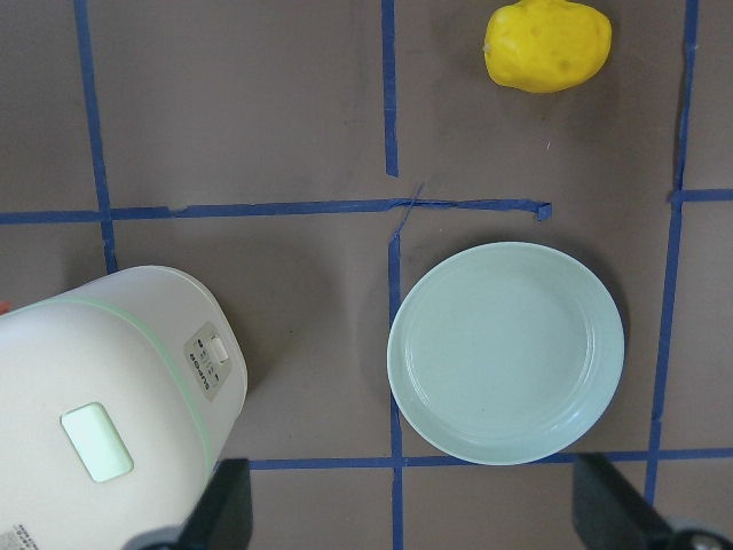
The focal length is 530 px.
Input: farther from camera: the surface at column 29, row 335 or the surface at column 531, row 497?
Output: The surface at column 531, row 497 is further.
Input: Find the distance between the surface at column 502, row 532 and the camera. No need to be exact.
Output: Close to 51 cm.
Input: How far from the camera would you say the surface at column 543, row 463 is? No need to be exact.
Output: Approximately 50 cm.
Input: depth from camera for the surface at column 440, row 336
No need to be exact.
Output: Maybe 46 cm.
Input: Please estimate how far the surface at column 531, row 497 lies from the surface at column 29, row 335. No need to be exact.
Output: Roughly 44 cm in a straight line.
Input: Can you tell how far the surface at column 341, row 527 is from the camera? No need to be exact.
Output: It's 51 cm away.
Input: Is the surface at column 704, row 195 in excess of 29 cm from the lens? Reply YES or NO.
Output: YES
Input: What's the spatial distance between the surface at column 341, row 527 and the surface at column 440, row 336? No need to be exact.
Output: Roughly 22 cm.
